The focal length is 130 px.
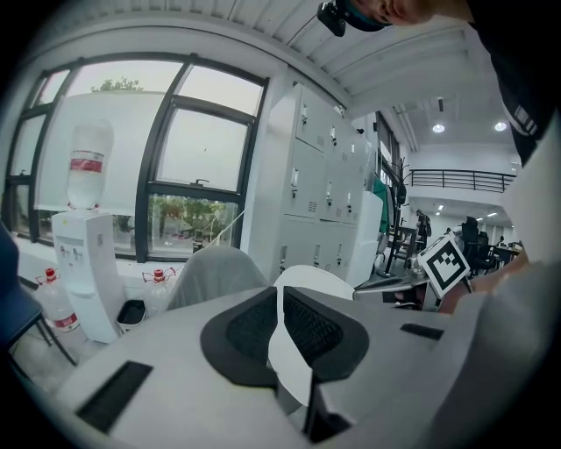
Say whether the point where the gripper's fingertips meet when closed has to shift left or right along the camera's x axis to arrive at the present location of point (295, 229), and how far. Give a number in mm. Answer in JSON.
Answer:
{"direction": "right", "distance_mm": 90}

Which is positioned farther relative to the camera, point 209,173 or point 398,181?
point 398,181

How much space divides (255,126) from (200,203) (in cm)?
101.3

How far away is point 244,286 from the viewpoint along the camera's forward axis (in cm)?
54.5

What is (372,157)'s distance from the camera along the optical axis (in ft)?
4.149

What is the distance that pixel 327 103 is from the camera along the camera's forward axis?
0.810m

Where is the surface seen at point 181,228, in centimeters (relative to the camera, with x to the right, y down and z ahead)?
(-97.9, 6.4, 113.6)

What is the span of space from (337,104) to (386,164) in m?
3.079

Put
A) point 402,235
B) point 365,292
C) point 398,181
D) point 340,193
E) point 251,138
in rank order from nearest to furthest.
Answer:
1. point 365,292
2. point 340,193
3. point 251,138
4. point 402,235
5. point 398,181

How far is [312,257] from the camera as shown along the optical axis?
0.920m

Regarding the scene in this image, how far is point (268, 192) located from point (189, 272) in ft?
2.116

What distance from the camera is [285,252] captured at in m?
0.785

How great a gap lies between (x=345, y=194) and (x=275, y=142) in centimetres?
69.2

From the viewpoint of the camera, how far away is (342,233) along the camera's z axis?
3.528ft

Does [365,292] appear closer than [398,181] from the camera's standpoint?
Yes

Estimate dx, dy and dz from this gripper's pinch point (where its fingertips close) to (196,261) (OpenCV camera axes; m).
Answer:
(-0.335, 0.104, 0.351)

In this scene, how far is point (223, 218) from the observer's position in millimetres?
1338

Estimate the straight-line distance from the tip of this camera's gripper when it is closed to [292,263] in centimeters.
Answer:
75.2

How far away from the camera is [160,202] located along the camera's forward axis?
98.9cm

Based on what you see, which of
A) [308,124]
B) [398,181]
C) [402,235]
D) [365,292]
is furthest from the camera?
[398,181]

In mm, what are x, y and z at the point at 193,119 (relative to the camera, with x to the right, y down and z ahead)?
(-843, -1000, 960)

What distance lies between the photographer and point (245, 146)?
1.268 metres

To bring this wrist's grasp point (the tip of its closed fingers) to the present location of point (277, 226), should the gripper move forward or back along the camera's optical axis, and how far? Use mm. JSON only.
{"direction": "forward", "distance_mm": 629}

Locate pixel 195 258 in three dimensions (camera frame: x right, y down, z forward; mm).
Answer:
(-331, 143, 462)

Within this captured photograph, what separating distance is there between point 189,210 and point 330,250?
133.6 cm

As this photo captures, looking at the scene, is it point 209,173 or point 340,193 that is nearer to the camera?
point 340,193

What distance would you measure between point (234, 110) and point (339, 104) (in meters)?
1.616
